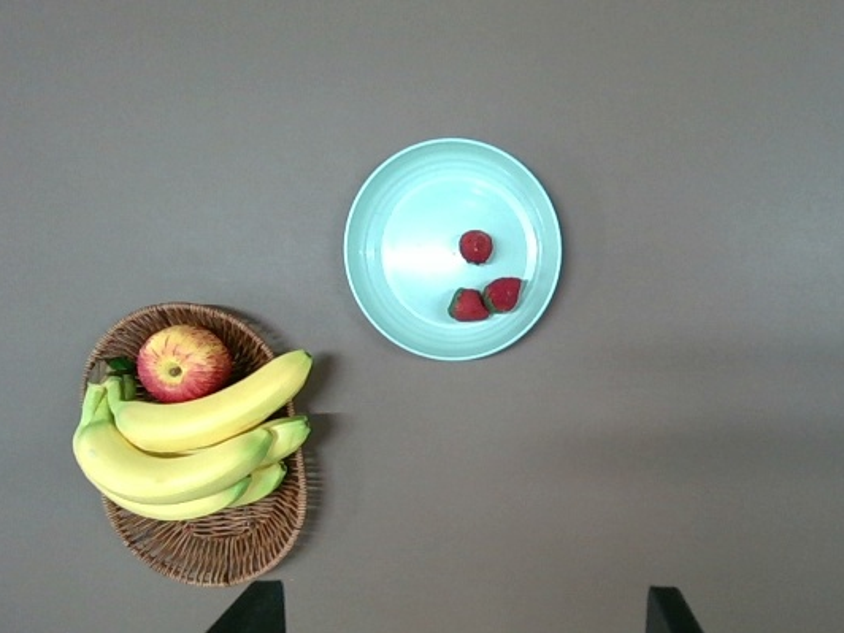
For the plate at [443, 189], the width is 19.6 cm.
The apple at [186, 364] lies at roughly 53.1 cm from the camera.
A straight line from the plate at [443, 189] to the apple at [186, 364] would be 27.5 cm long.
